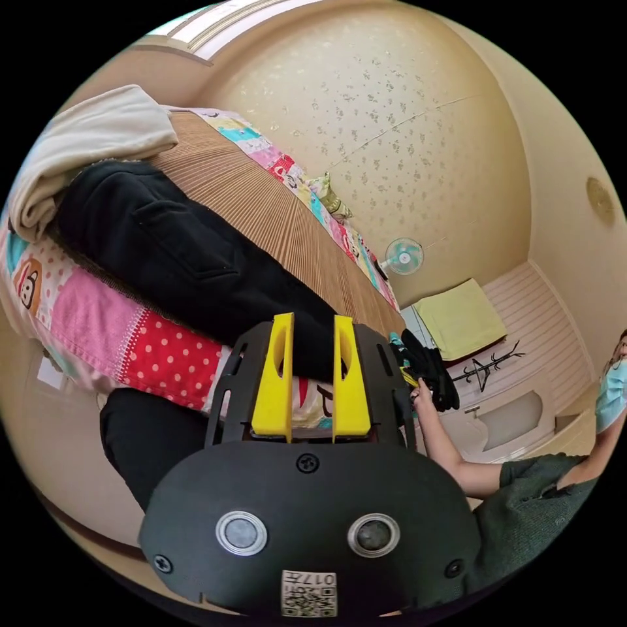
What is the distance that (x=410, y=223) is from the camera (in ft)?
5.670

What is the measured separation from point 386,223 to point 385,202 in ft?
0.779

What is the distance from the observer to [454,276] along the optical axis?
7.399 ft

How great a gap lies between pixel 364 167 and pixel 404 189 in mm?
476

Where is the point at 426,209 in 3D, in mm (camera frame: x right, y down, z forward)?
(1198, -1201, 1588)

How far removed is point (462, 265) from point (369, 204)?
5.519 ft

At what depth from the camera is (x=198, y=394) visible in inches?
7.53

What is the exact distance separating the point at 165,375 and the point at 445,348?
2679 mm

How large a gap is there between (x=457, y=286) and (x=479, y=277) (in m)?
0.466

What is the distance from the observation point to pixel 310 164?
4.288ft

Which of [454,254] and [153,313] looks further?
[454,254]

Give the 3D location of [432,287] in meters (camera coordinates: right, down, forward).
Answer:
(1.733, -0.491, 2.422)

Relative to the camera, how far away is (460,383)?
2.010 meters

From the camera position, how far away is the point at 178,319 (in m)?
0.193

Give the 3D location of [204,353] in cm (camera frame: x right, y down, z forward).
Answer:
(-14.5, 4.3, 20.8)

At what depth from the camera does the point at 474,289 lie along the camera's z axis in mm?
2183

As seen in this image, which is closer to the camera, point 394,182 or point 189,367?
point 189,367

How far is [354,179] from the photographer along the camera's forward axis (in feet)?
4.648

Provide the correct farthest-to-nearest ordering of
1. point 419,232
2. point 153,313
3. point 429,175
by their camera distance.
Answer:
point 419,232, point 429,175, point 153,313

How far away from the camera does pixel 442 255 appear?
6.605ft

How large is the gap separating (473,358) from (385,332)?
214.2cm

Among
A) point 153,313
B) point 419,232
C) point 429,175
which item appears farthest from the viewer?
point 419,232
